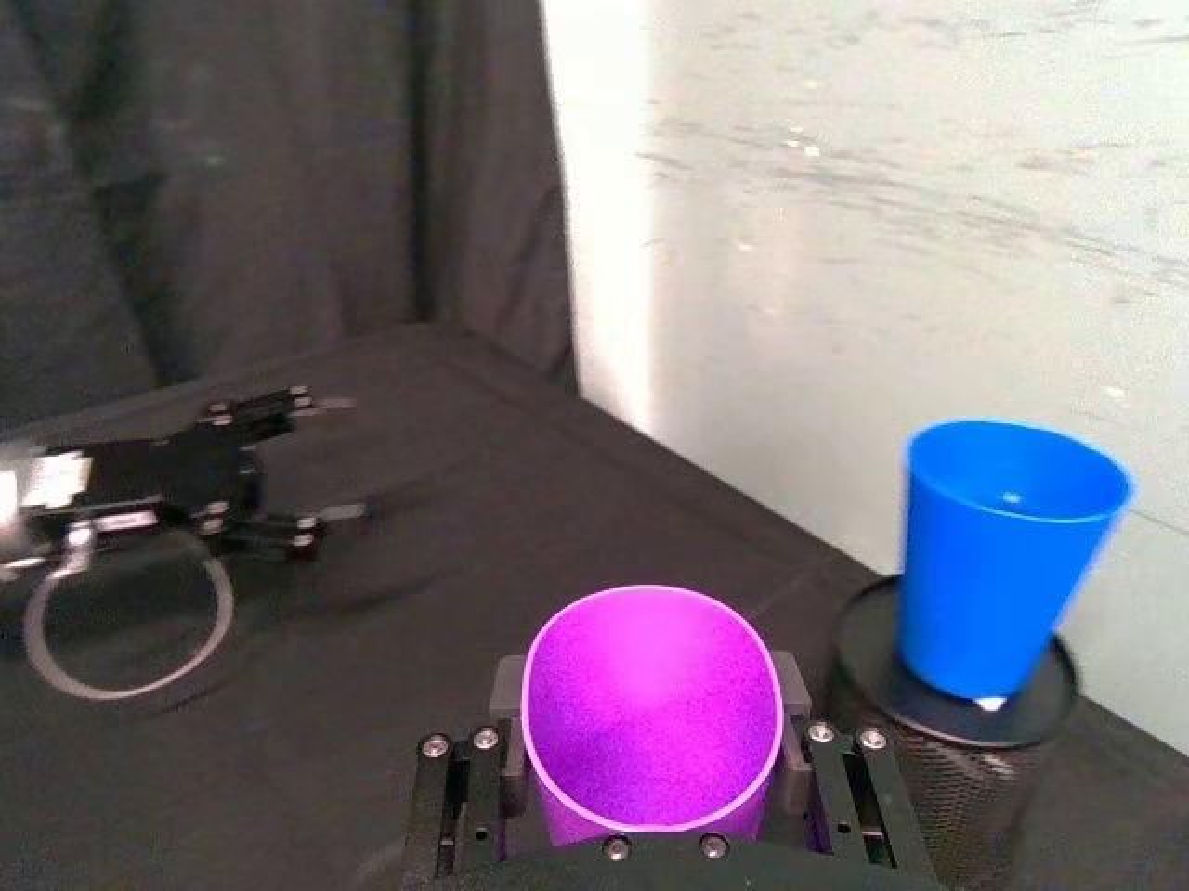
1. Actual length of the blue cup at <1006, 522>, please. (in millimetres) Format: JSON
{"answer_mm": 95}
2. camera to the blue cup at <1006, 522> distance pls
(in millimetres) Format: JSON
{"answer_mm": 207}
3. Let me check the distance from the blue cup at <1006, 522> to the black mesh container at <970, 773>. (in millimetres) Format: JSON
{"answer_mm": 95}
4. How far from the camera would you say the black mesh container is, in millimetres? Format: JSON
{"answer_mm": 242}
